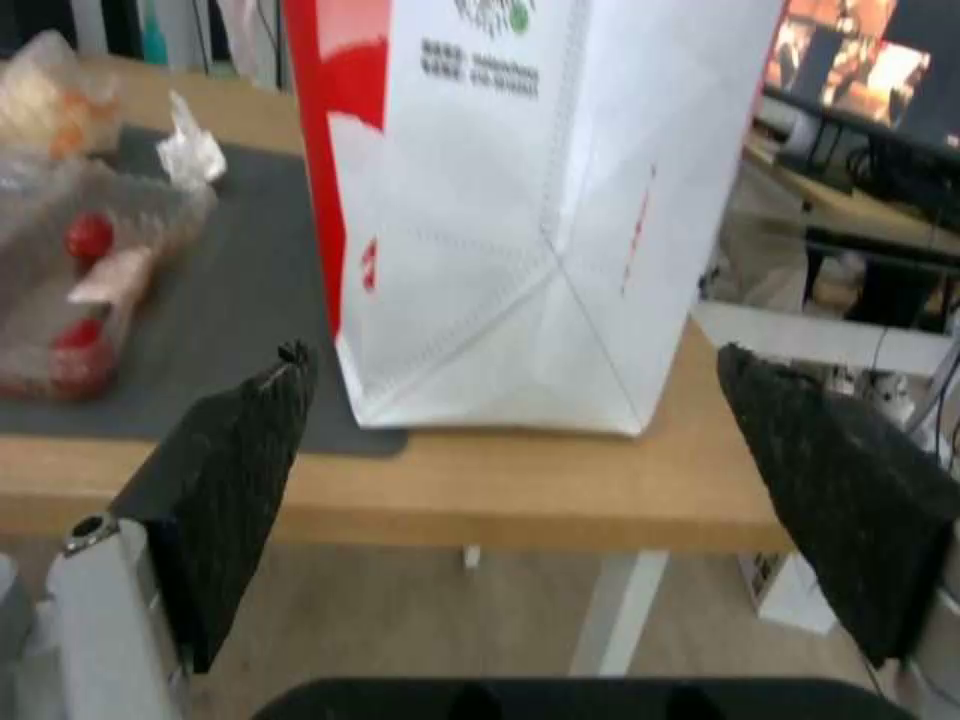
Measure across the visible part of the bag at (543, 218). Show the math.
Real span ≈ 25.0 cm
Endpoints: (316, 218), (720, 218)
Span in pixels = 720 - 316 = 404 px
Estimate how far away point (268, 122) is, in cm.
65.4
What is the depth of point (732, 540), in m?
0.336
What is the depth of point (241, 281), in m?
0.393
